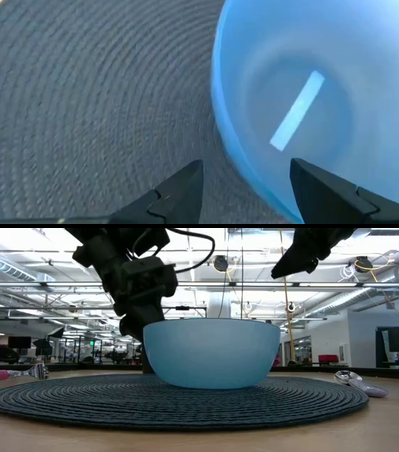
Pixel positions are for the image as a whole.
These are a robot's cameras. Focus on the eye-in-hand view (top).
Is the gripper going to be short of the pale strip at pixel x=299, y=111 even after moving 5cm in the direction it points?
Yes.

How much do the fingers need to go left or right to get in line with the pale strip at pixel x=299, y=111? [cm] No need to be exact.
From here, 5cm to the right.

